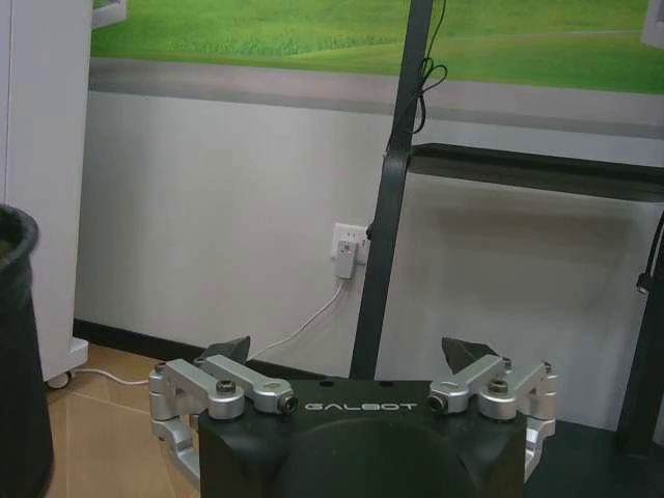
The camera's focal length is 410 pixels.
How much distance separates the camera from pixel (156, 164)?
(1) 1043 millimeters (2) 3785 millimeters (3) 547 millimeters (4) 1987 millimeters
(1)
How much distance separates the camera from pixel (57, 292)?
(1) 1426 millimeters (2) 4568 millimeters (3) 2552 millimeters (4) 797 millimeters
(4)
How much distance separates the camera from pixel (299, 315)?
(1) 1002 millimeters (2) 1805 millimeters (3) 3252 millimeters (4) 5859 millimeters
(1)
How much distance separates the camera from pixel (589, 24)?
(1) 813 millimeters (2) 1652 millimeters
(1)
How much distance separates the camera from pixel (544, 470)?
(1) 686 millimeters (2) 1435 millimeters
(1)
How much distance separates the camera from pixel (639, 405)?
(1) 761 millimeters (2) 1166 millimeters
(1)
